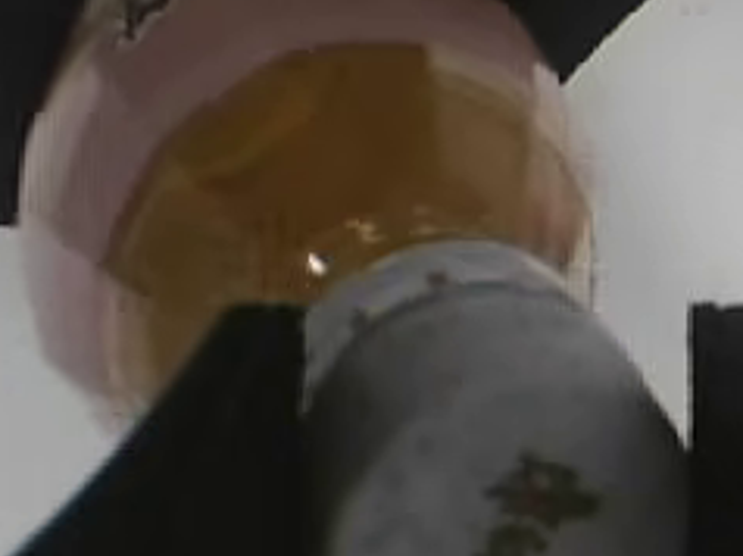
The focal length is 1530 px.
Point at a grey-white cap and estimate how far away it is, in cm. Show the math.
Pixel: (497, 476)
Edges: (310, 486), (680, 461)
Apparent size = √((680 − 310)² + (486 − 461)²) = 371 px
True size ≈ 2.7 cm
Depth = focal length × true size ÷ apparent size = 1530 × 2.7 ÷ 371 = 11.1 cm
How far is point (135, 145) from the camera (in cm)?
14.2
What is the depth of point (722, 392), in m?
0.10
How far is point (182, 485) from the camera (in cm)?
9.0
